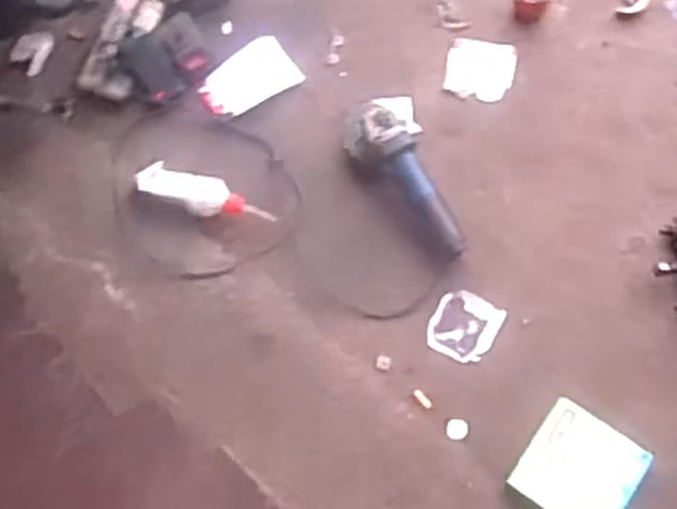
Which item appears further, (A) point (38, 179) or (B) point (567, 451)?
(A) point (38, 179)

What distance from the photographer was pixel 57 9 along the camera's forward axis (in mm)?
1385

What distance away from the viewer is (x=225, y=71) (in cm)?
160.1

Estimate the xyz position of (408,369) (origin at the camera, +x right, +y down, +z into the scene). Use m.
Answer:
(0.108, 0.176, 1.414)

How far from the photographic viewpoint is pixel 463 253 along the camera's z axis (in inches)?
57.44

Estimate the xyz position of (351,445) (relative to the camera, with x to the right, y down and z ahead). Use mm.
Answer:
(20, 282, 1368)

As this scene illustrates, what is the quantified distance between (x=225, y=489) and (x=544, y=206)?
0.667 m

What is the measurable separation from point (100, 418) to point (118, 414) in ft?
0.084

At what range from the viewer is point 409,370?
55.60 inches

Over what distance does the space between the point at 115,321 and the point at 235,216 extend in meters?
0.250

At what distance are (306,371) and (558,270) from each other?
0.426 metres

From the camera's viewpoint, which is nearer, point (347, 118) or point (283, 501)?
point (283, 501)

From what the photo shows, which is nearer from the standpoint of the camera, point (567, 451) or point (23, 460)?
point (567, 451)

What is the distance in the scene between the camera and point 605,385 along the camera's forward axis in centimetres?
136.5

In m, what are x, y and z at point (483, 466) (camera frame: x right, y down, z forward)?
(0.216, 0.314, 1.366)

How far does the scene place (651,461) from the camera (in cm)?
131.0

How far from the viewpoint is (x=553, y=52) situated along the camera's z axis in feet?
5.183

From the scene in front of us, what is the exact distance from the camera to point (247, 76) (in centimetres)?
159.7

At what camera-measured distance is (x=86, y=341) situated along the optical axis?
4.705ft

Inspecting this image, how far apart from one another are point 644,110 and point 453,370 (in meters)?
0.560

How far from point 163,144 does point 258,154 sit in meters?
0.169
